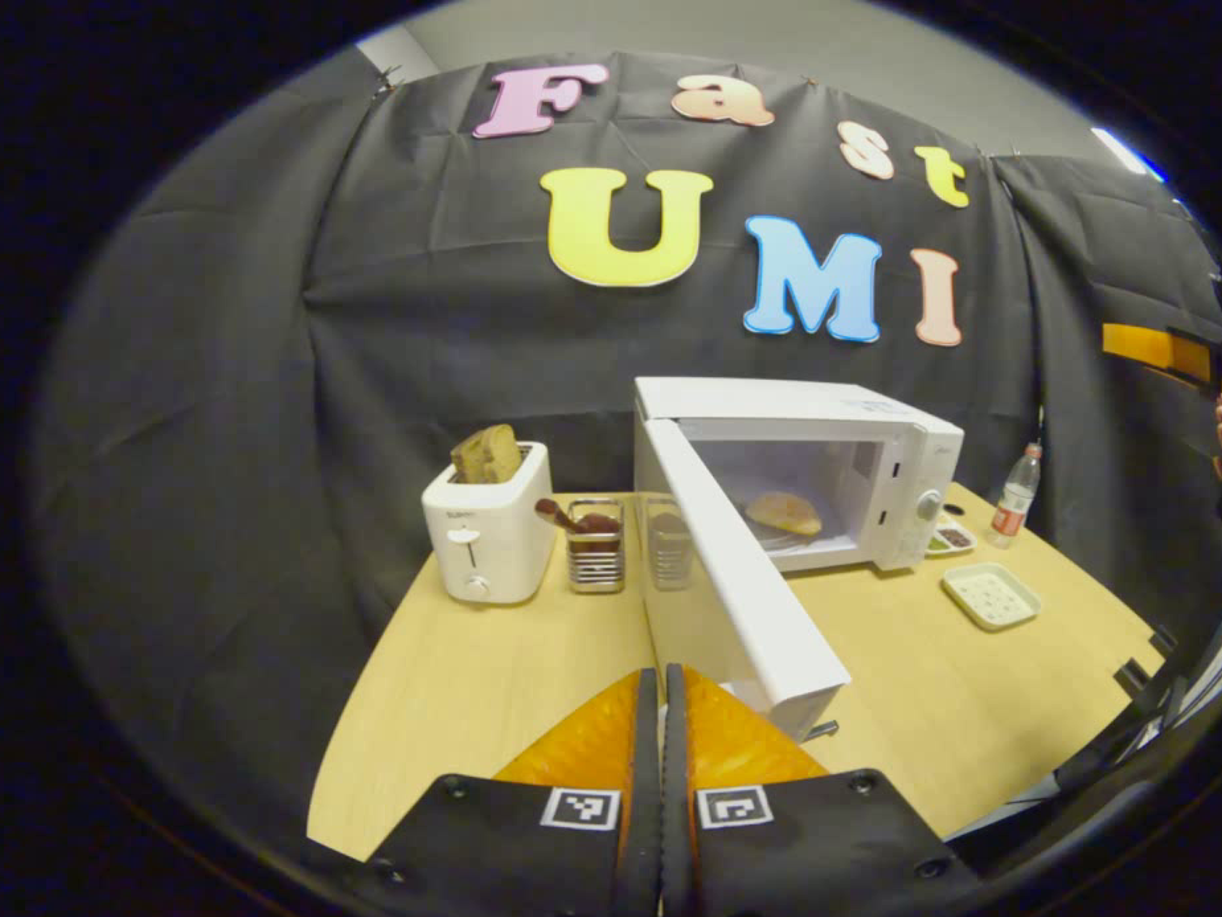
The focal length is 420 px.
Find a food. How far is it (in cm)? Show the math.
Pixel: (783, 511)
Opposite edges: (750, 503), (821, 521)
Apparent size = √((821 − 750)² + (521 − 503)²) = 73 px
Actual size ≈ 11.6 cm
Depth = focal length × actual size / apparent size = 420 × 11.6 / 73 = 66.7 cm
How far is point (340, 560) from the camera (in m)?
0.699
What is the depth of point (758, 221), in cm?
70.1
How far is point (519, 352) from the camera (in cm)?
70.9
